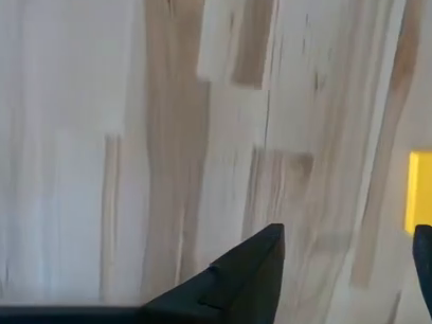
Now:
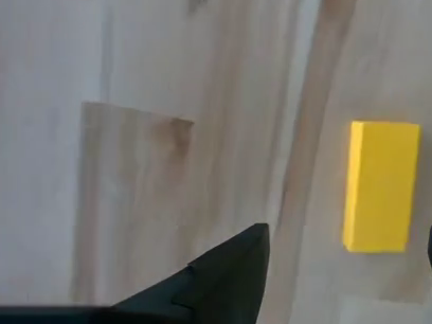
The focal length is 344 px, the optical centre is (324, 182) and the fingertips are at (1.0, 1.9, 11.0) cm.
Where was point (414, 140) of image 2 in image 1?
out of view
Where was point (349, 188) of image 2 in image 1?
[408, 197]
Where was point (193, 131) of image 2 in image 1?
[313, 164]
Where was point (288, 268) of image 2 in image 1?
[369, 249]
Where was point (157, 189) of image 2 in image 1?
[291, 199]
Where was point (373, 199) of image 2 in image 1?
[425, 203]
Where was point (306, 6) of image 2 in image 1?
[381, 83]
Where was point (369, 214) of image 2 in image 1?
[423, 213]
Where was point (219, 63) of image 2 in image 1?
[330, 121]
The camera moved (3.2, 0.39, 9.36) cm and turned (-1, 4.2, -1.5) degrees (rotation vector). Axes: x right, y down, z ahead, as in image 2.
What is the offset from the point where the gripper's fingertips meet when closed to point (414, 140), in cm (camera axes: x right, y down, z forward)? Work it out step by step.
In image 1: out of view, so can't triangulate
Depth by eye ~ 15.2 cm
Right of the camera = (x - centre x) * depth / focal length = (414 - 324) * 15.2 / 344 = 4.0 cm
Down from the camera = (y - centre y) * depth / focal length = (140 - 182) * 15.2 / 344 = -1.9 cm
Offset = (right, down, depth) - fingertips = (4.0, -1.9, 15.2) - (1.0, 1.9, 11.0) = (3.0, -3.8, 4.2) cm
Between the fingers? no
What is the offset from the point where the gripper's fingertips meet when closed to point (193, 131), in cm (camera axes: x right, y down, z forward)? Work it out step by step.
In image 1: (313, 164)
Lens distortion: small
Without the rotation = (313, 164) rotated by (1, -4.2, 1.5) degrees = (288, 157)
Disparity in x = 288 - 193 = 95 px
Pixels from centre = 288 - 324 = -36 px
Depth = (focal length * move right - pixels from centre * move ahead) / disparity = (344 * 3.2 - (-36) * 9.36) / 95 = (1100.8 - (-336.96)) / 95 = 1437.76 / 95 = 15.1 cm
Right of the camera = (x - centre x) * depth / focal length = (193 - 324) * 15.1 / 344 = -5.8 cm
Down from the camera = (y - centre y) * depth / focal length = (131 - 182) * 15.1 / 344 = -2.2 cm
Offset = (right, down, depth) - fingertips = (-5.8, -2.2, 15.1) - (1.0, 1.9, 11.0) = (-6.8, -4.1, 4.1) cm
Between the fingers? no
